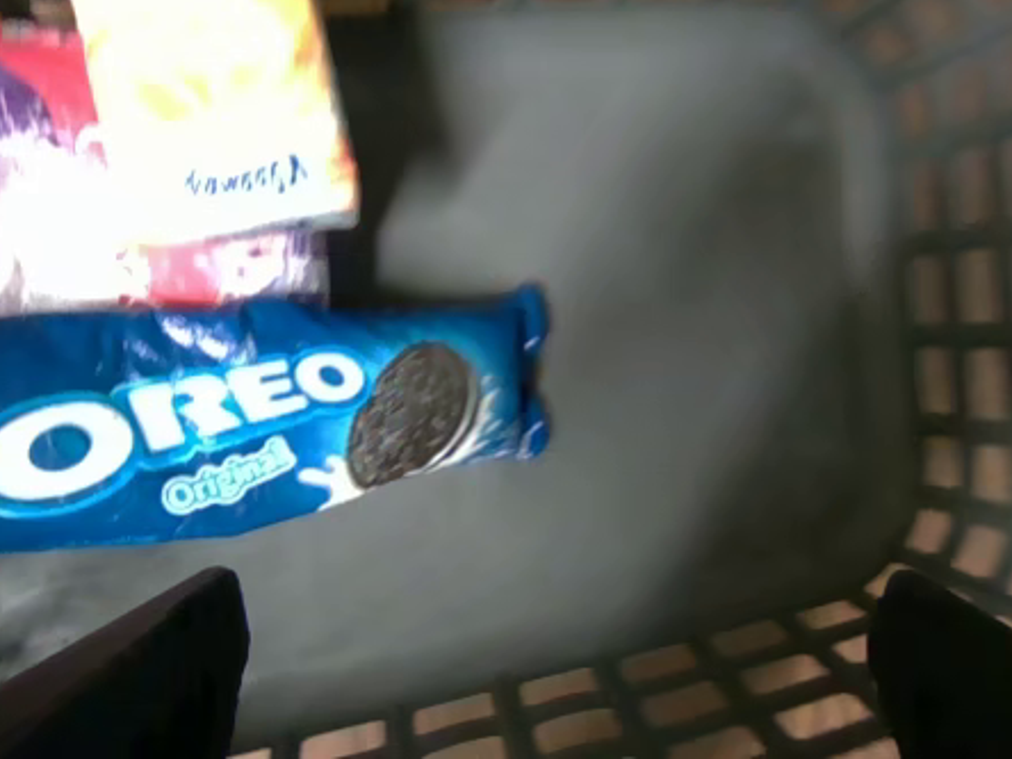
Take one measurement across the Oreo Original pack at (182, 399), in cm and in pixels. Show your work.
Physical span ≈ 5.5 cm
Endpoints: (178, 316), (190, 537)
Apparent span = √((190 - 178)² + (537 - 316)²) = 221 px
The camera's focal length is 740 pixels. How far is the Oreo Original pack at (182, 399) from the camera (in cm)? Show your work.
Depth = focal length × physical span / apparent span = 740 × 5.5 / 221 = 18.4 cm
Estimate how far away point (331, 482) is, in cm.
20.0
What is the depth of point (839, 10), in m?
0.27
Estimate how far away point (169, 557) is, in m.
0.25
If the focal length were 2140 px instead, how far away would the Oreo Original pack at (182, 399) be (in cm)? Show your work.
Depth = focal length × physical span / apparent span = 2140 × 5.5 / 221 = 53.3 cm
